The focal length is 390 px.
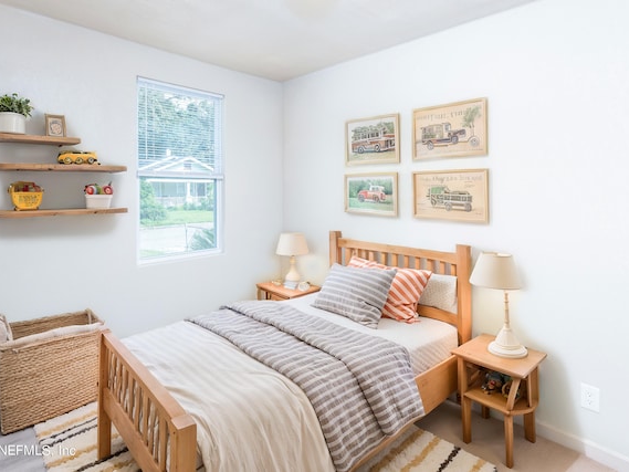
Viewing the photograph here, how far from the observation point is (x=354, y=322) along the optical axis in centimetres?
266

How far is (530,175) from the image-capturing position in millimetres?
2441

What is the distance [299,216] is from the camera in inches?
158

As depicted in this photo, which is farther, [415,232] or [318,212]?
[318,212]

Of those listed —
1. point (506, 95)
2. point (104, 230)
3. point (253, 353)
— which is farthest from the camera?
point (104, 230)

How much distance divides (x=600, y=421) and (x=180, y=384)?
7.47ft

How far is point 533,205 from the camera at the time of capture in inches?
95.9

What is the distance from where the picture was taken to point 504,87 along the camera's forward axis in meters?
2.52

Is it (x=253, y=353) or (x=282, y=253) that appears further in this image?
(x=282, y=253)

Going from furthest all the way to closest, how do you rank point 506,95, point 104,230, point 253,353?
point 104,230
point 506,95
point 253,353

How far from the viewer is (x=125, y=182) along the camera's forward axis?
3043 mm

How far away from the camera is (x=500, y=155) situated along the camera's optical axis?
2.57 meters

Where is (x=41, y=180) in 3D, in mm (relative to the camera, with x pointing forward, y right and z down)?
(2640, -1850, -374)

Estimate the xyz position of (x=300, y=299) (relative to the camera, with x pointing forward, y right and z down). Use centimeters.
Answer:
(321, -12, 51)

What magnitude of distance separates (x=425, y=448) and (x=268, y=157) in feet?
9.49

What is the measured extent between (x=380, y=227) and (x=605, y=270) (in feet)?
5.03

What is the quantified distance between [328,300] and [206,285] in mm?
1321

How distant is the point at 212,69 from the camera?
353 centimetres

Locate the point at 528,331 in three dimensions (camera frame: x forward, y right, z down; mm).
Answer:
(2486, 1335, 593)

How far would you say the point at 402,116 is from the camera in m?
3.07

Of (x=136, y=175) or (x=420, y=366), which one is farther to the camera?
(x=136, y=175)

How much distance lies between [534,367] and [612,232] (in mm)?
843

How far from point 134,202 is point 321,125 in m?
1.79
